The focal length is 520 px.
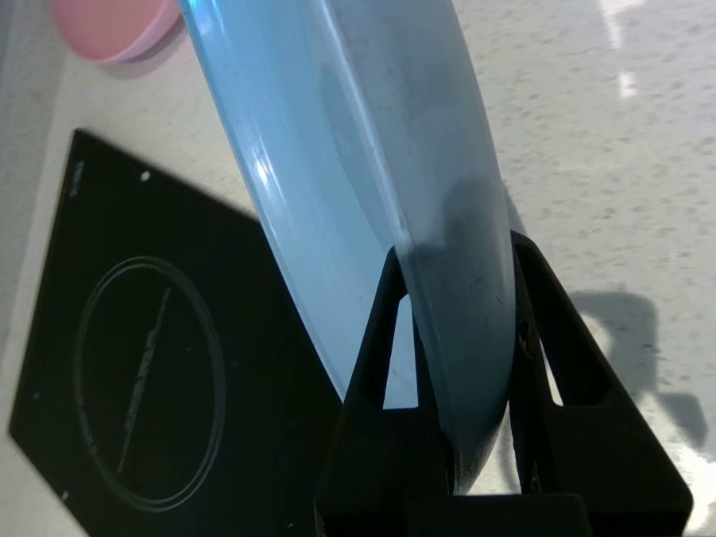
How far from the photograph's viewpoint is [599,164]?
0.218 m

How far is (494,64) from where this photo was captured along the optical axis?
0.247 meters

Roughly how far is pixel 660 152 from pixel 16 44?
0.554 meters

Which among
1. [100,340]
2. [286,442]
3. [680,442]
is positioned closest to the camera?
[680,442]

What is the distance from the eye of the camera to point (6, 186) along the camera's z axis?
0.530m

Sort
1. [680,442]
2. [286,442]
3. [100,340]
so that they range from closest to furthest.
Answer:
1. [680,442]
2. [286,442]
3. [100,340]

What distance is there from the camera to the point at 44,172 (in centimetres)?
51.7

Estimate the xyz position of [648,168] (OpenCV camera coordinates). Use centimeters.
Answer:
(12.1, -4.2, 20.5)

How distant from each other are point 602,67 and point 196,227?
272 millimetres

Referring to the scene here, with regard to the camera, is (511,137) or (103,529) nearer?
(511,137)

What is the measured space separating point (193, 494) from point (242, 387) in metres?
0.103

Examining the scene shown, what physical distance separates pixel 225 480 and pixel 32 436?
0.279 m

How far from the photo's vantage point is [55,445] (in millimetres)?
497

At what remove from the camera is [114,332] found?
434mm

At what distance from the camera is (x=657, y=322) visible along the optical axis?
0.204 m

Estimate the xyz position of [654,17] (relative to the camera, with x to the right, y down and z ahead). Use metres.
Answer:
(0.121, -0.103, 0.202)

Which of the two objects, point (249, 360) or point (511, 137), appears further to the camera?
point (249, 360)

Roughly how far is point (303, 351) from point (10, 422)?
0.415 meters

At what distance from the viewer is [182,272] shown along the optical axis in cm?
38.2

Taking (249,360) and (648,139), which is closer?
(648,139)

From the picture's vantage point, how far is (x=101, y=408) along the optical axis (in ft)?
1.477

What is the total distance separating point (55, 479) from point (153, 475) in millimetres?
156

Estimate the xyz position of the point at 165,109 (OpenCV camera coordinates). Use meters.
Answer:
(-0.143, -0.120, 0.408)
